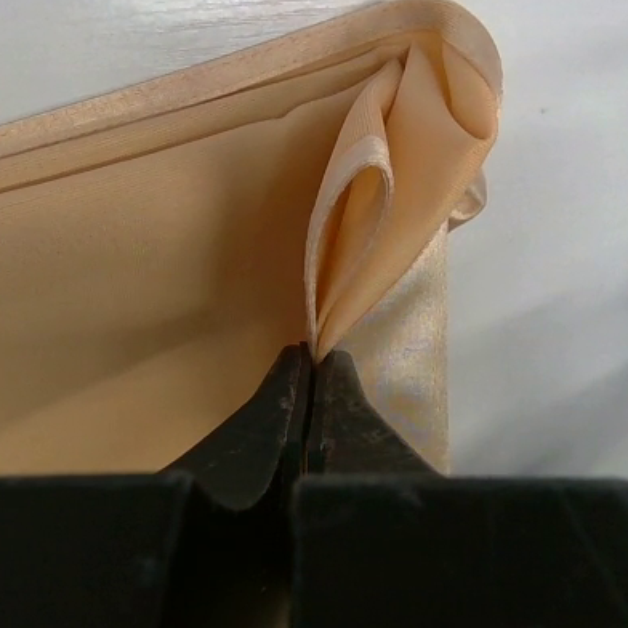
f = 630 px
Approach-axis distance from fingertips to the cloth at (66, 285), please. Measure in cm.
0.6cm
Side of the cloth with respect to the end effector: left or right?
Left
